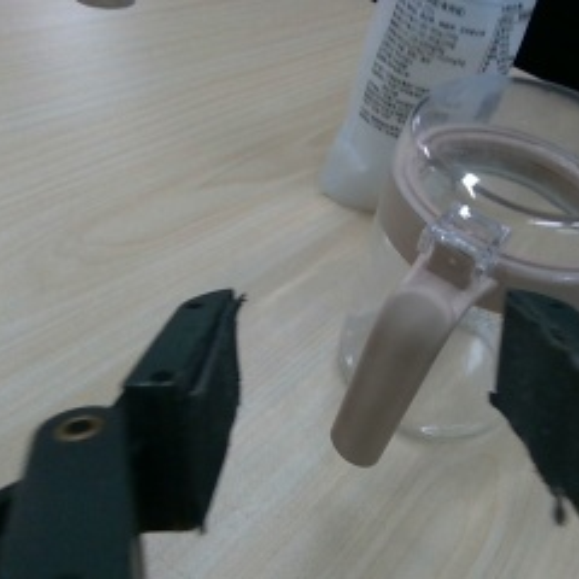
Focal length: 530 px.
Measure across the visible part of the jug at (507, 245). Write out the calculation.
Actual span ≈ 13.2 cm
Endpoints: (446, 434), (559, 85)
Span in pixels = √((559 - 446)² + (434 - 85)²) = 367 px
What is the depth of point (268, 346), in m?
0.223
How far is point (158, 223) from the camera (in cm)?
26.3
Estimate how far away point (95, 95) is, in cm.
33.6
